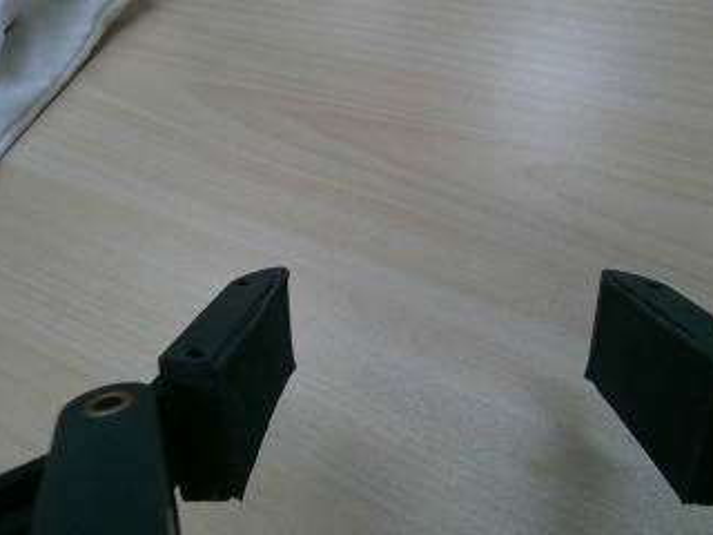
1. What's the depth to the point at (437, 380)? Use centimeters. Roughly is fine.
13
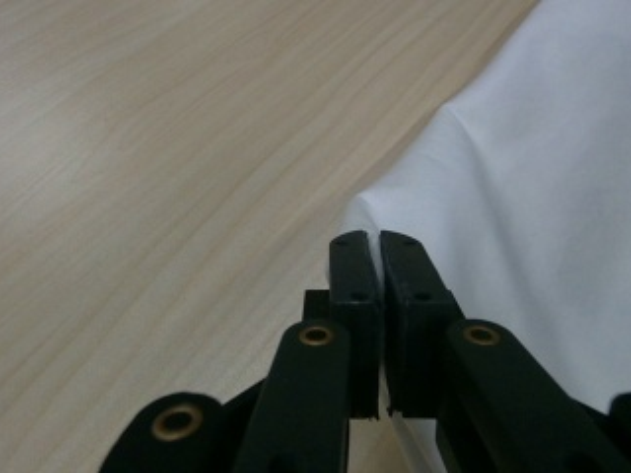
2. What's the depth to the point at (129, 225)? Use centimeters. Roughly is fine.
19
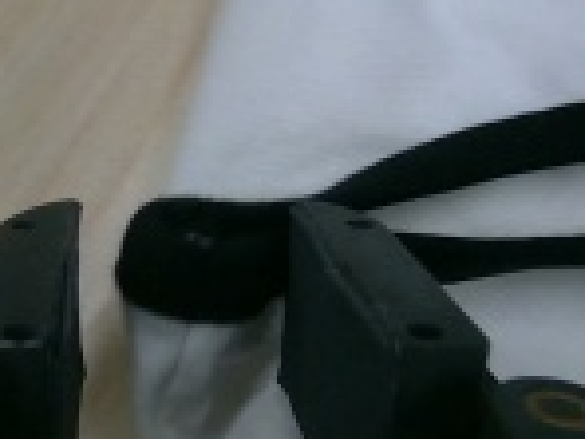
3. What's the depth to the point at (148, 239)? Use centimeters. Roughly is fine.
10
